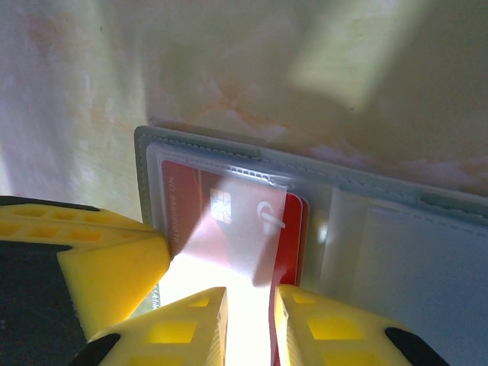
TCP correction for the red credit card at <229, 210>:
0 in to the left and 1 in up
